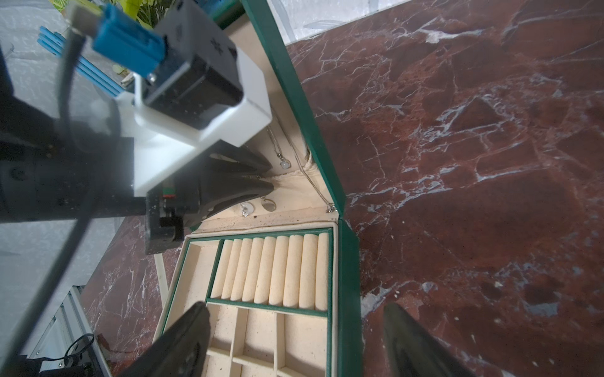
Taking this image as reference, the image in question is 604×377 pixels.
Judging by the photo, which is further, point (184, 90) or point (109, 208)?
point (109, 208)

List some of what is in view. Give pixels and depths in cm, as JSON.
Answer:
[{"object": "jewelry box", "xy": [347, 277], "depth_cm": 19.1}, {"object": "desk", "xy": [457, 164], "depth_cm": 22.0}]

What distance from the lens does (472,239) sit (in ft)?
0.620

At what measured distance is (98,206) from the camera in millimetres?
127

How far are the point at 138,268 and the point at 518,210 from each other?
599 mm

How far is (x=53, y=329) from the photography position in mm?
527

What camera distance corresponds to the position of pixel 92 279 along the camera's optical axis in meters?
0.532

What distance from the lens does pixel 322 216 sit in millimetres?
210

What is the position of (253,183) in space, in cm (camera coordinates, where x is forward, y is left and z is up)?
(18.5, 3.6, 0.6)

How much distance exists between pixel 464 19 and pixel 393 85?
121 mm

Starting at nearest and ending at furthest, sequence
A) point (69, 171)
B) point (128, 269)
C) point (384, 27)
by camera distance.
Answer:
point (69, 171) → point (384, 27) → point (128, 269)

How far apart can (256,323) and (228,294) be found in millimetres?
42

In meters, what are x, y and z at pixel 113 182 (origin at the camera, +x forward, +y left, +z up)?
(0.127, 0.109, 0.004)

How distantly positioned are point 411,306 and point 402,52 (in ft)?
1.065

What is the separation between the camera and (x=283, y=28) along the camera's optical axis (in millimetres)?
530

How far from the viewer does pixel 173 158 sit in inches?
4.68

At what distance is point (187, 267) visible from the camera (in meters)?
0.289

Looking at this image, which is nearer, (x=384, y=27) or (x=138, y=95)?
(x=138, y=95)
